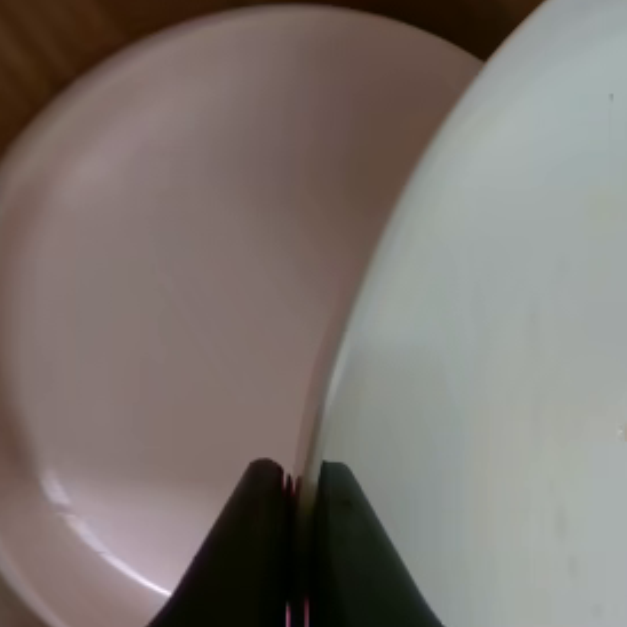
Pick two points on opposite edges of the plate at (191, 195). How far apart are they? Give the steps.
True span ≈ 17.5 cm
Edge pixels: (16, 588), (287, 7)
Apparent span = √((287 − 16)² + (588 − 7)²) = 641 px
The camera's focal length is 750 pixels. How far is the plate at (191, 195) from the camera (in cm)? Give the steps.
Distance from the camera = focal length × true span ÷ apparent span = 750 × 17.5 ÷ 641 = 20.5 cm
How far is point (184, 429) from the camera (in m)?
0.212
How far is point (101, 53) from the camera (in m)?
0.210
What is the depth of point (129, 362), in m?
0.208
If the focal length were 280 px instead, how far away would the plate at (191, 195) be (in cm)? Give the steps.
Distance from the camera = focal length × true span ÷ apparent span = 280 × 17.5 ÷ 641 = 7.6 cm
